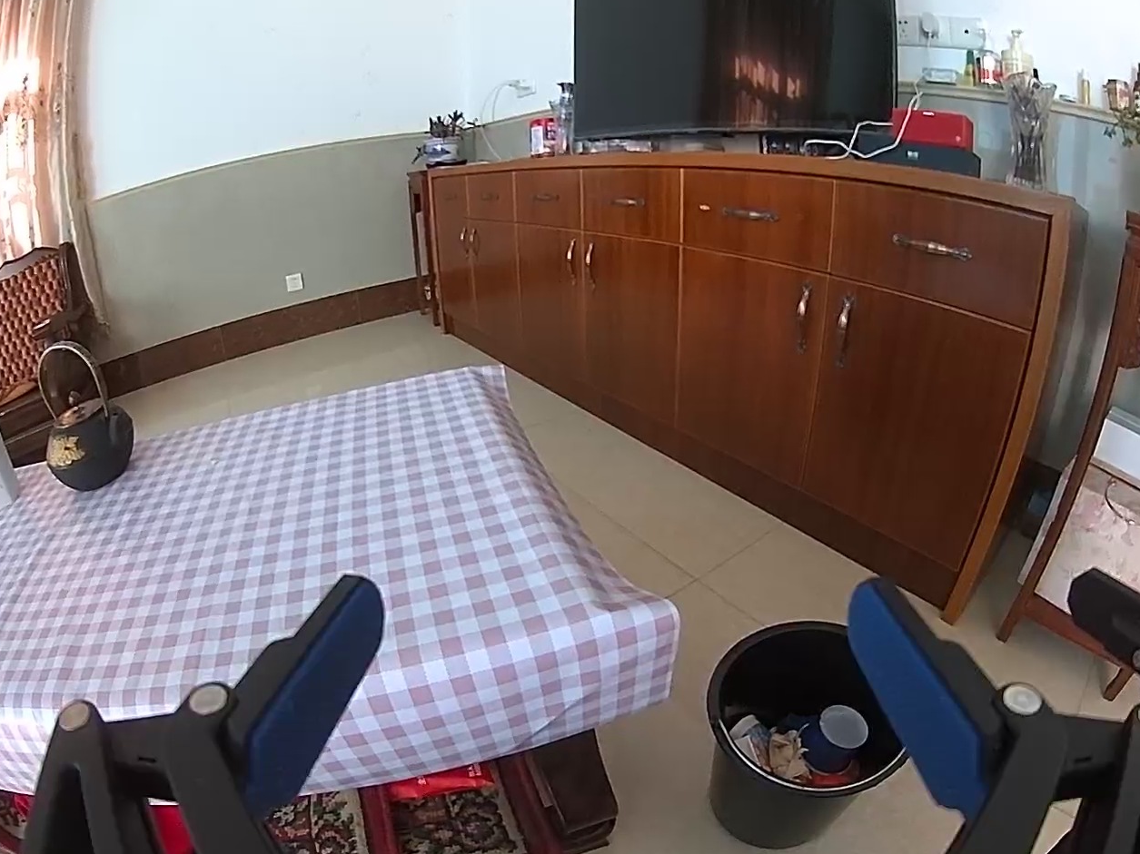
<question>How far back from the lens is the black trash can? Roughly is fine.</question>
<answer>64 cm</answer>
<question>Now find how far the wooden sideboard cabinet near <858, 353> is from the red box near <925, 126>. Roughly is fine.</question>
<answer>44 cm</answer>
